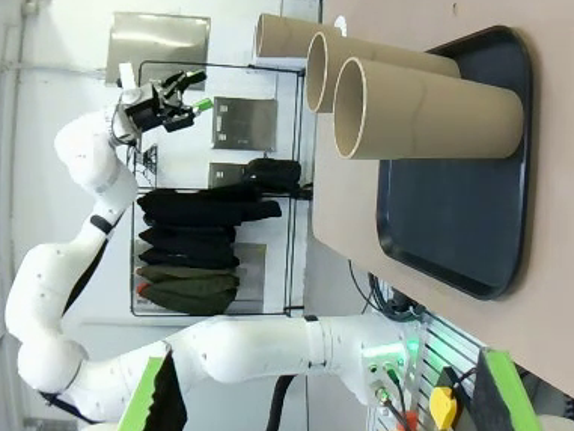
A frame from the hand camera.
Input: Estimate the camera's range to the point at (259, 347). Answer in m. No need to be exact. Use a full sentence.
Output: The point at (259, 347) appears at a camera distance of 0.94 metres.
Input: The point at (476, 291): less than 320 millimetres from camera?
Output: no
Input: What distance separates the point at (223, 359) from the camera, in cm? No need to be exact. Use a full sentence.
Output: The point at (223, 359) is at a depth of 93 centimetres.
